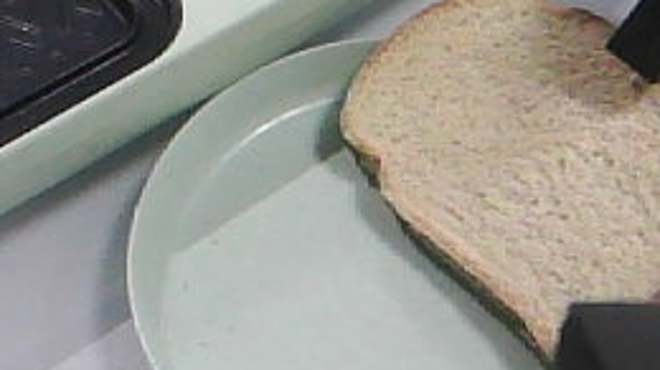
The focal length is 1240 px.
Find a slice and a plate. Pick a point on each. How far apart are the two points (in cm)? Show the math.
Slice: pixel (567, 181), depth ≈ 41.7 cm
Plate: pixel (305, 335), depth ≈ 40.9 cm
Offset across the image ≈ 10.1 cm
Depth offset = 41.7 - 40.9 = 0.8 cm
Distance = √(offset across the image² + depth offset²) = √(10.1² + 0.8²) = 10.1 cm
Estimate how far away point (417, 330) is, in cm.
40.9
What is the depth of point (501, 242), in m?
0.41
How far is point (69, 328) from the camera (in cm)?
42.0
